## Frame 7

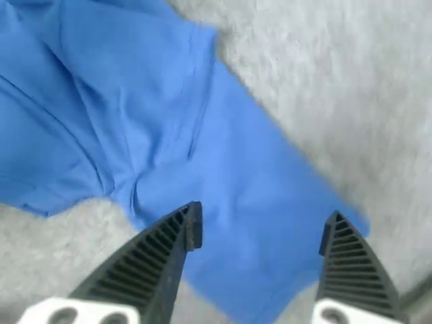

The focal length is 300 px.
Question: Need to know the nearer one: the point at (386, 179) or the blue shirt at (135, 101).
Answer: the blue shirt at (135, 101)

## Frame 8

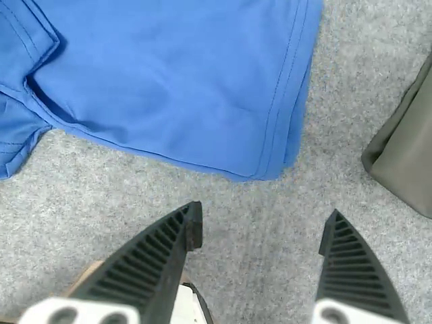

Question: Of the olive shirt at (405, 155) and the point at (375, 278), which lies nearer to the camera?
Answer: the point at (375, 278)

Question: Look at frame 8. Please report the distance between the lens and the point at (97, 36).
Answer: around 8.9 inches

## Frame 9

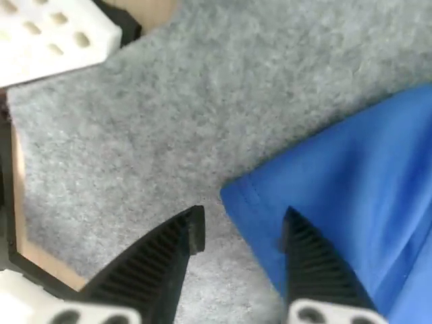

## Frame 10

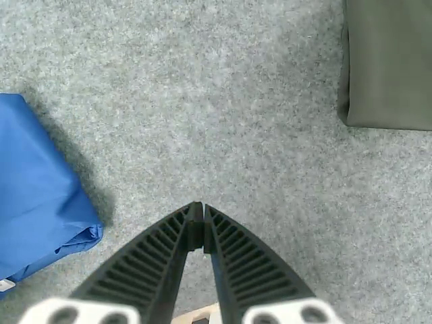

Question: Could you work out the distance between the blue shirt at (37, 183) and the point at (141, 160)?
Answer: around 3.3 inches

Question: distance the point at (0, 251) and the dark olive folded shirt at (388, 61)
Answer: around 13.7 inches

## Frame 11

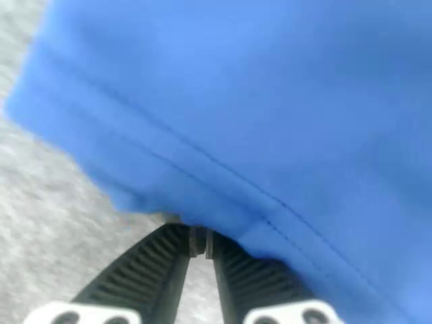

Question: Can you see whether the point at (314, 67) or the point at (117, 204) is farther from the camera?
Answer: the point at (117, 204)

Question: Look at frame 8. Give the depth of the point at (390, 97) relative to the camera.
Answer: around 9.8 inches

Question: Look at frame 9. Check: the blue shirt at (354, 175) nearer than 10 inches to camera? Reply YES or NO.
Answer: YES

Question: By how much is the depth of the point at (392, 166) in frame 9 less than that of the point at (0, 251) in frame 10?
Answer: 5.4 inches

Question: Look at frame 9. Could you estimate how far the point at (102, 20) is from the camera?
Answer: around 4.1 inches

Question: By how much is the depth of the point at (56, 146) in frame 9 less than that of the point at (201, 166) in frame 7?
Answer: 4.5 inches

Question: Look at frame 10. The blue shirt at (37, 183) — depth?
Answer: around 9.8 inches

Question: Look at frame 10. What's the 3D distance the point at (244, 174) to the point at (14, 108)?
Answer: around 7.8 inches

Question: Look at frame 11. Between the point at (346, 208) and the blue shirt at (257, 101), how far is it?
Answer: around 2.1 inches

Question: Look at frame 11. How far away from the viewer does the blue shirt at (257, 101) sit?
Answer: around 4.3 inches

